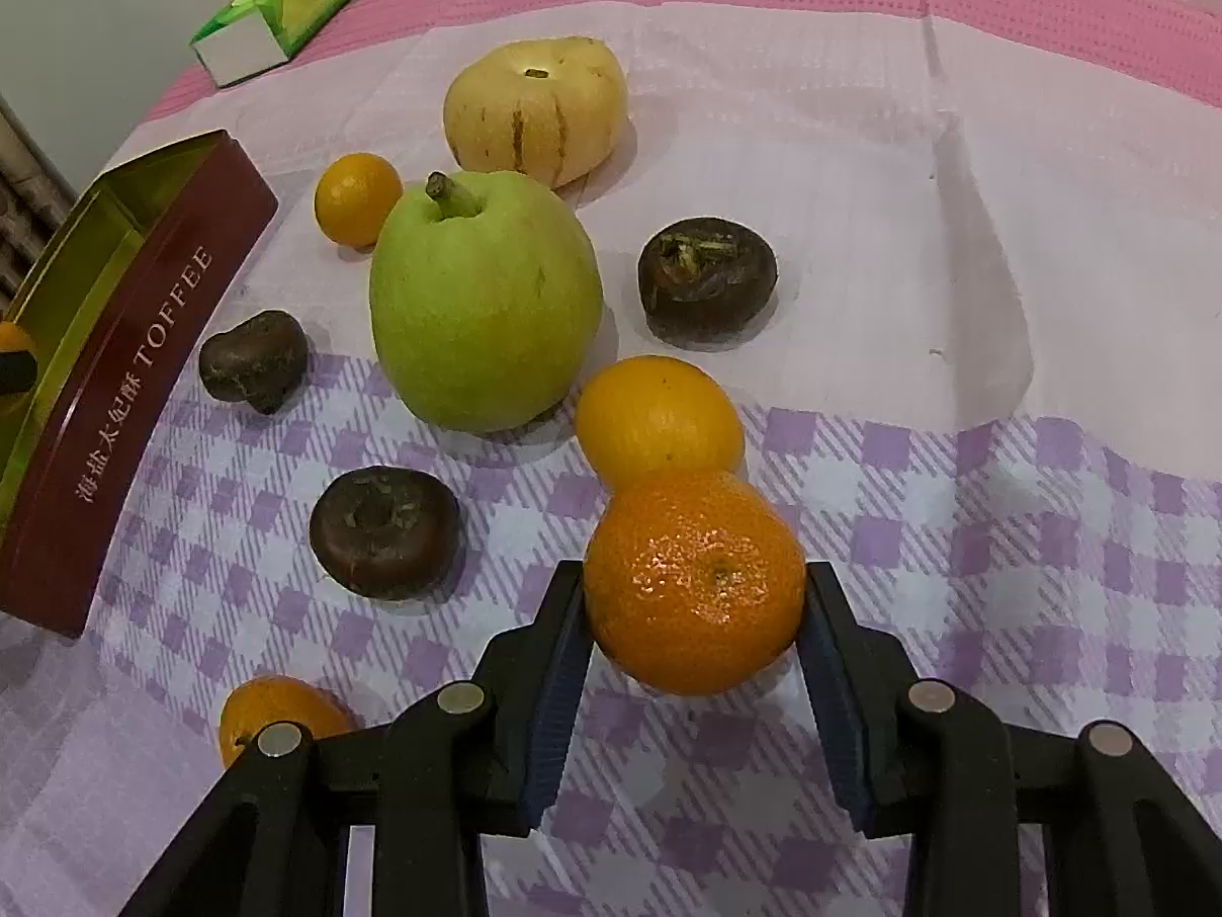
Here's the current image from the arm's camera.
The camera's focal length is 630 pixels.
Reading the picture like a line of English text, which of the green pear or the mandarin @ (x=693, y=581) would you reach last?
the mandarin
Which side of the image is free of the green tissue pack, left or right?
right
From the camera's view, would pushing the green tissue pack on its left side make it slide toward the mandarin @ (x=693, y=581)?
yes
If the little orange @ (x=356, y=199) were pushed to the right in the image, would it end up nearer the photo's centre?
yes
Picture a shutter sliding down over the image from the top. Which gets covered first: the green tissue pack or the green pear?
the green tissue pack
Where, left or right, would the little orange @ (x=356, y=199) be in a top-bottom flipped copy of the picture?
left
